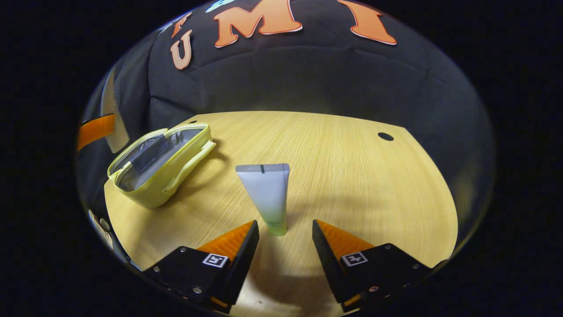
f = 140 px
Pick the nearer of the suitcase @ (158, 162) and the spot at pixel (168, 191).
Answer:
The spot at pixel (168, 191) is nearer the lens.
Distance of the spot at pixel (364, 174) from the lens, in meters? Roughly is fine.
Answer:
The camera is 0.25 m from the spot at pixel (364, 174).
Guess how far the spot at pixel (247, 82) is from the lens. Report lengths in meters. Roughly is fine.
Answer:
Roughly 0.48 m from the viewpoint.
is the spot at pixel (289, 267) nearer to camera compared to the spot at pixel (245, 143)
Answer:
Yep
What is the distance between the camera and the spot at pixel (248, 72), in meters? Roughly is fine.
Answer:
About 0.44 m from the camera.
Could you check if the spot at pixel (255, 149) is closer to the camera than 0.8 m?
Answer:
Yep
